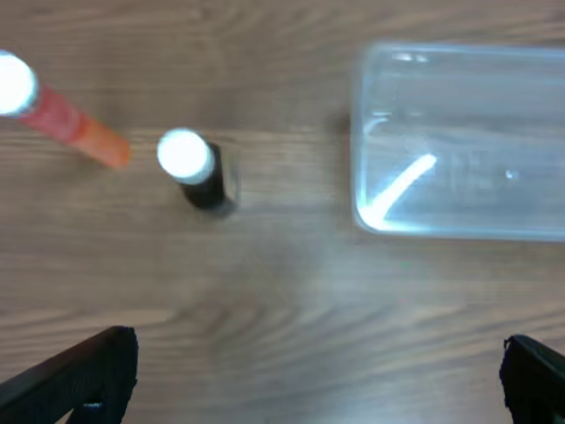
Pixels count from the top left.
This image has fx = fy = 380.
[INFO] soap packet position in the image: not in view
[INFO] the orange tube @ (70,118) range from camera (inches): 10.5
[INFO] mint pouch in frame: N
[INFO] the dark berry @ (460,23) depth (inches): not visible
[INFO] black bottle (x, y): (201,177)
